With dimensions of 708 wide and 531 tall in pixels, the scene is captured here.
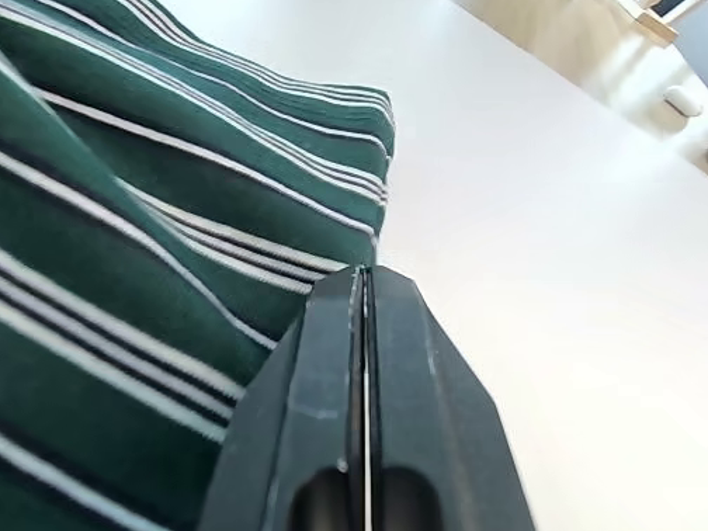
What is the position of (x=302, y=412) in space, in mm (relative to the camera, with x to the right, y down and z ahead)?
(-7, 20, 57)

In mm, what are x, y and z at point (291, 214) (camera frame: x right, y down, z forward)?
(-15, -13, 104)

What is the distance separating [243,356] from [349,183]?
0.060m

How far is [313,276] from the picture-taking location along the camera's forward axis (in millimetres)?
101

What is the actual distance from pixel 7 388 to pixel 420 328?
63mm

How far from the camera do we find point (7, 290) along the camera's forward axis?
0.068 meters

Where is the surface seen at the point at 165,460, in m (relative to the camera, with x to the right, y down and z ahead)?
(-0.031, 0.032, 0.070)

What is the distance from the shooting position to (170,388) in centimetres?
7.3

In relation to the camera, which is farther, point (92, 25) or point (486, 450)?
point (92, 25)

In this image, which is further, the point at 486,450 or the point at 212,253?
the point at 212,253

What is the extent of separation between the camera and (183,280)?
0.082m

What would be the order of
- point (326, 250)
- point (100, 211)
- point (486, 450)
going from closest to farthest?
point (486, 450) < point (100, 211) < point (326, 250)

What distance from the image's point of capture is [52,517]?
6.0 cm

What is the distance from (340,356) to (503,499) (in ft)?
0.091

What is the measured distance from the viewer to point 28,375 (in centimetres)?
6.6

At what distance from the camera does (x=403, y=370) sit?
61 millimetres

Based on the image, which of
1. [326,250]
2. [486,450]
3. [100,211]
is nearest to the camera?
[486,450]

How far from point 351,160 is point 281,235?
0.133 ft

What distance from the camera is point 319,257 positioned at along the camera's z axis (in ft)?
0.340

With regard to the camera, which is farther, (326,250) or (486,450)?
(326,250)

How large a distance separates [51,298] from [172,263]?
20 mm

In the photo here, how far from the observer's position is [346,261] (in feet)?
0.347

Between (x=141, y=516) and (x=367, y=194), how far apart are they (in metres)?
0.091
